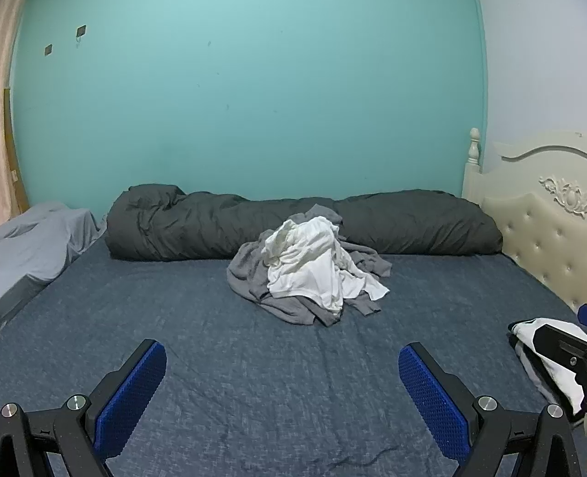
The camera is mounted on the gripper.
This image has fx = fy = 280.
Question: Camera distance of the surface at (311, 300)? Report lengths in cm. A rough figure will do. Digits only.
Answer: 78

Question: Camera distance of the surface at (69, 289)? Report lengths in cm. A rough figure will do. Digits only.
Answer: 76

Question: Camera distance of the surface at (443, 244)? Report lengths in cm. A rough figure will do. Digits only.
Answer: 106

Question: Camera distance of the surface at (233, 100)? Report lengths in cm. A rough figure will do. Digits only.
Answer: 118

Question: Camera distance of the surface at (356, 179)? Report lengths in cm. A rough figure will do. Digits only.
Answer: 136

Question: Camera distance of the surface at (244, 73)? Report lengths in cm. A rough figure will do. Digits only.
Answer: 114

